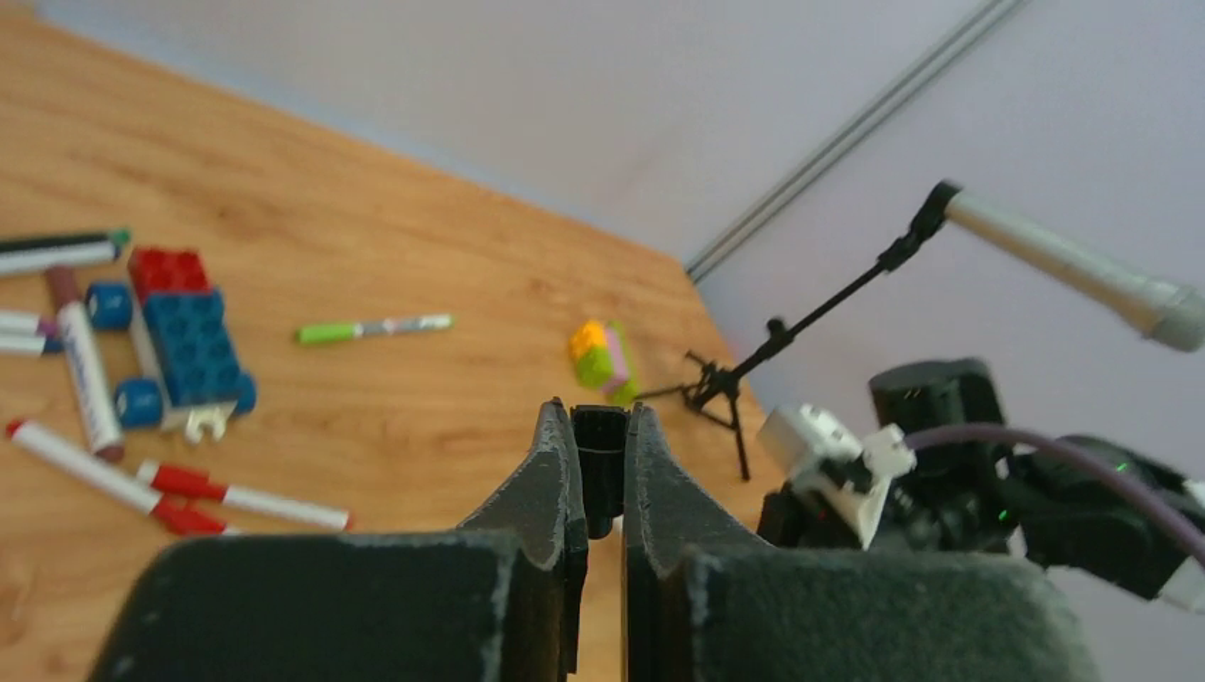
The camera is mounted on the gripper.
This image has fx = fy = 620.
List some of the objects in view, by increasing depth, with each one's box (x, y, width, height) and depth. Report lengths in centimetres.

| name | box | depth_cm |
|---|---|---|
| red and white marker | [6, 419, 233, 117] | 28.6 |
| purple and white marker | [0, 310, 58, 27] | 30.7 |
| red and white marker | [136, 460, 216, 70] | 31.4 |
| toy block car | [85, 247, 172, 196] | 31.4 |
| colorful toy block | [144, 291, 98, 115] | 32.2 |
| colorful toy block | [128, 247, 84, 57] | 33.1 |
| green and white marker | [297, 314, 156, 31] | 42.8 |
| colorful toy block | [570, 321, 69, 84] | 62.3 |
| black tripod | [637, 183, 324, 297] | 70.4 |

